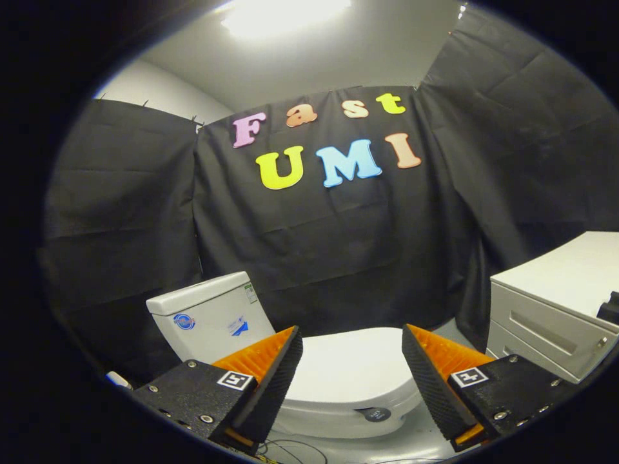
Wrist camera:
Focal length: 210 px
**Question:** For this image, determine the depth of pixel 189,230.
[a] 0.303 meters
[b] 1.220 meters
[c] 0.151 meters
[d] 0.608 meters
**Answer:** [b] 1.220 meters

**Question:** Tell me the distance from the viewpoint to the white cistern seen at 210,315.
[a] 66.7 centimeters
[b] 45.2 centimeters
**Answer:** [b] 45.2 centimeters

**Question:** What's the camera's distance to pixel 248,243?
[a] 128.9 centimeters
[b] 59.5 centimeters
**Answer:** [a] 128.9 centimeters

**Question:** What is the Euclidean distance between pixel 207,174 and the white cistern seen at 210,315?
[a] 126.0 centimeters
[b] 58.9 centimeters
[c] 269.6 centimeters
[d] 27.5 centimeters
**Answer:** [a] 126.0 centimeters

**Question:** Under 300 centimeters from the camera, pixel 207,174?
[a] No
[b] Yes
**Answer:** [b] Yes

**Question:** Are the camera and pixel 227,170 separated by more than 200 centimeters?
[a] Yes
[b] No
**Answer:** [b] No

